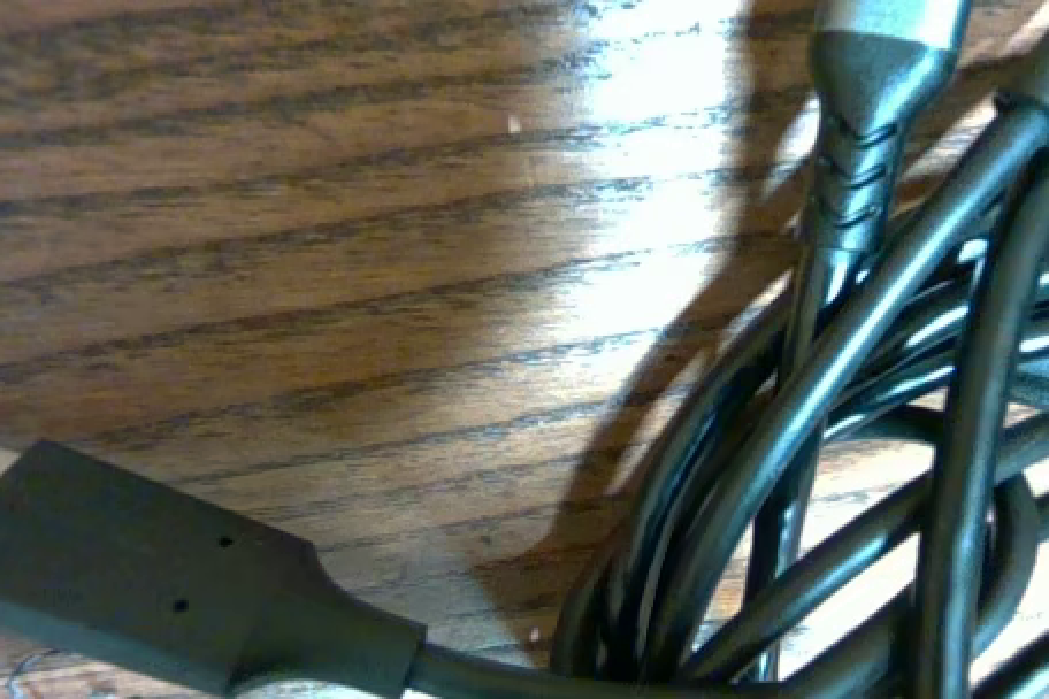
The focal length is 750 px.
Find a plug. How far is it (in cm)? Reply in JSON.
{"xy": [70, 555], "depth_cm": 6.1}
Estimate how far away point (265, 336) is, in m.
0.069
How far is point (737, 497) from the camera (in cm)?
6.9
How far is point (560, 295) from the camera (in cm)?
7.4
